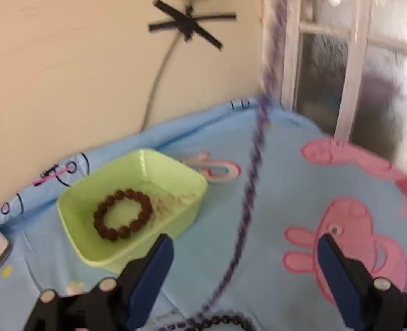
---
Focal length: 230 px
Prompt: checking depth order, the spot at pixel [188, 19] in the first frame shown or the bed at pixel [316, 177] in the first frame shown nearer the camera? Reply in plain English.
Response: The bed at pixel [316, 177] in the first frame shown, by the look of it.

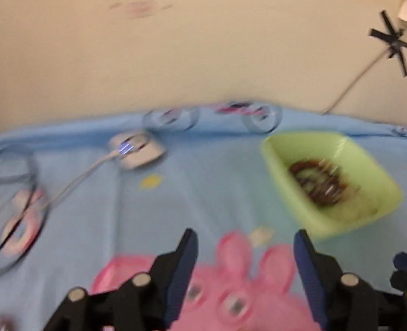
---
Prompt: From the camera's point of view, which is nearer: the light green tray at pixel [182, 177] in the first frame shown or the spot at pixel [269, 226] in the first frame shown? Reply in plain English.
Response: The spot at pixel [269, 226] in the first frame shown is closer to the camera.

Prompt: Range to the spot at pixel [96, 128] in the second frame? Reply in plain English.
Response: Around 0.359 m.

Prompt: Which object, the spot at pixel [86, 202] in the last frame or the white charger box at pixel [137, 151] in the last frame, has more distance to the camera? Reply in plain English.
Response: My answer is the white charger box at pixel [137, 151] in the last frame.

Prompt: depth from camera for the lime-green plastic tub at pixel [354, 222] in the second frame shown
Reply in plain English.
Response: Approximately 0.205 m.

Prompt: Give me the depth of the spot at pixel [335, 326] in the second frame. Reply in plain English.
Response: Its depth is about 0.052 m.

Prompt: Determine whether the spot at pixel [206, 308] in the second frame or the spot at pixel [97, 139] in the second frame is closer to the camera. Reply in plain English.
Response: The nearer one is the spot at pixel [206, 308] in the second frame.

